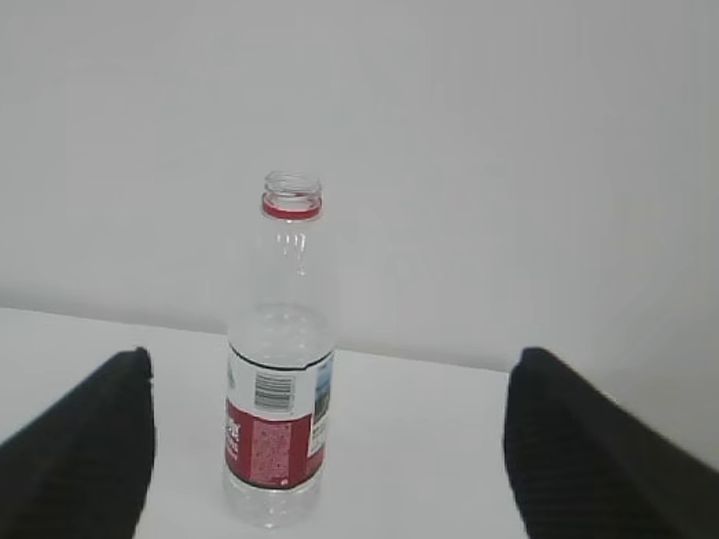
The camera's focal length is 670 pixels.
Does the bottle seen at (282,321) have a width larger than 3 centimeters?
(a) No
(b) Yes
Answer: b
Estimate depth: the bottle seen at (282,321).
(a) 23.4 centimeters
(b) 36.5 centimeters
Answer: b
